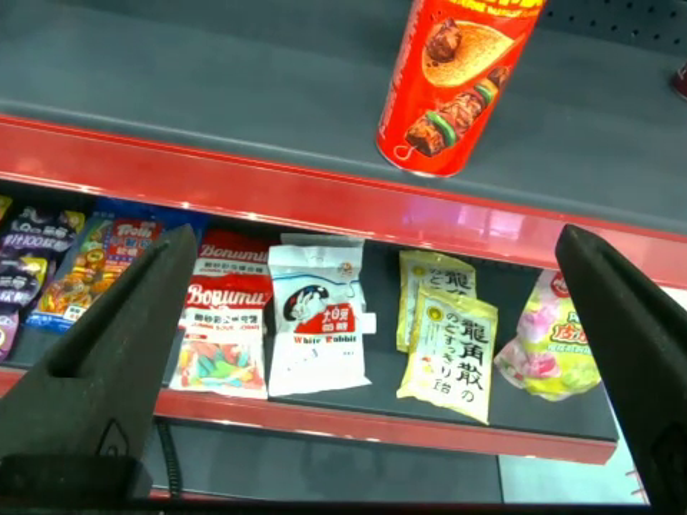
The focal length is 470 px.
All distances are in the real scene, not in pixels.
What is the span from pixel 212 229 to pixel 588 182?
1.939 feet

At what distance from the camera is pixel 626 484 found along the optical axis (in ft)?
3.792

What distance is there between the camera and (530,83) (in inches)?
17.00

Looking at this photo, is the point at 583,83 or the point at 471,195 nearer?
the point at 471,195

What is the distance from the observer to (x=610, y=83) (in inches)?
18.25

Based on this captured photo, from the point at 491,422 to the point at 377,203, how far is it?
1.592 feet

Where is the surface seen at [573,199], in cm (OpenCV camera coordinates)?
(16.0, -4.0, 33.0)

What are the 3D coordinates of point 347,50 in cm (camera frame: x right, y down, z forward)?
(0.3, -18.2, 41.7)

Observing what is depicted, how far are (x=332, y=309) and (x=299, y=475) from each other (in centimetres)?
46.8

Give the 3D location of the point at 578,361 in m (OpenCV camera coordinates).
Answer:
(0.323, 0.143, 0.650)

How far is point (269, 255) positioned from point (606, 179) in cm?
46.8

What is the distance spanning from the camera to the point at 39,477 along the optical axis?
68 mm

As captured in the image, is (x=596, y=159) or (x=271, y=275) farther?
(x=271, y=275)

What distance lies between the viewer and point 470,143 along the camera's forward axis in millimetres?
302

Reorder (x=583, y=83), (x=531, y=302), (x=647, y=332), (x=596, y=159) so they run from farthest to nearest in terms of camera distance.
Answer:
(x=531, y=302), (x=583, y=83), (x=596, y=159), (x=647, y=332)

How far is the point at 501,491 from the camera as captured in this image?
100.0 cm

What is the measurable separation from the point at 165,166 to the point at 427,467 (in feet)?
2.981

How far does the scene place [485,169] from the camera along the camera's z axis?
33.3cm

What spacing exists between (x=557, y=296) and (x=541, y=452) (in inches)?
9.73

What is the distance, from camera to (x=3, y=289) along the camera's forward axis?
0.648 metres

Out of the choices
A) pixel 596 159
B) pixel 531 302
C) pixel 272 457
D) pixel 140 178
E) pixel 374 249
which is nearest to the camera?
pixel 140 178

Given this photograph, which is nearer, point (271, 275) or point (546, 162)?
point (546, 162)

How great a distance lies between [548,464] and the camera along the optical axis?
45.20 inches
